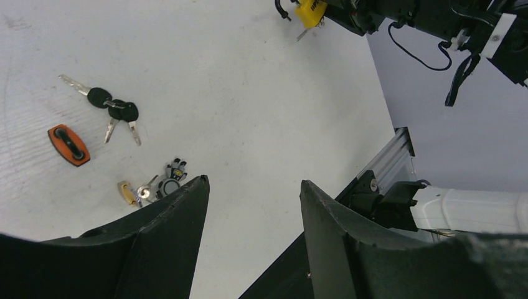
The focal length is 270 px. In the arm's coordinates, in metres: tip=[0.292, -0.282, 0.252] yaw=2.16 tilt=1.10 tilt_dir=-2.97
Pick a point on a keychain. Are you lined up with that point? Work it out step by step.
Keychain: at (152, 187)
Spot straight below the gripper: (142, 174)
Error right in the picture: about 0.014 m
Error up in the picture: about -0.015 m
Picture right, in the arm's axes = (cos(yaw), sin(yaw)) = (cos(2.16), sin(2.16)) = (-0.556, 0.831)
Picture up, in the arm's axes = (-sin(yaw), cos(yaw)) = (-0.831, -0.556)
Move = error right * picture right + error up * picture up = 0.014 * (-0.556, 0.831) + (-0.015) * (-0.831, -0.556) = (0.005, 0.020) m
Target = tip + move = (0.292, -0.282) + (0.005, 0.020) = (0.297, -0.262) m
Distance to move = sqrt(0.005^2 + 0.020^2) = 0.021 m
Lined up (within 0.02 m)? 0.021 >= 0.02, so no
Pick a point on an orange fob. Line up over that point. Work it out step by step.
Orange fob: at (68, 145)
Spot straight below the gripper: (142, 174)
Error right in the picture: about -0.080 m
Error up in the picture: about 0.028 m
Picture right, in the arm's axes = (cos(yaw), sin(yaw)) = (cos(2.16), sin(2.16)) = (-0.556, 0.831)
Picture up, in the arm's axes = (-sin(yaw), cos(yaw)) = (-0.831, -0.556)
Move = error right * picture right + error up * picture up = -0.080 * (-0.556, 0.831) + 0.028 * (-0.831, -0.556) = (0.021, -0.082) m
Target = tip + move = (0.292, -0.282) + (0.021, -0.082) = (0.313, -0.364) m
Distance to move = sqrt(0.021^2 + (-0.082)^2) = 0.085 m
Already lined up (within 0.02 m)? 0.085 >= 0.02, so no
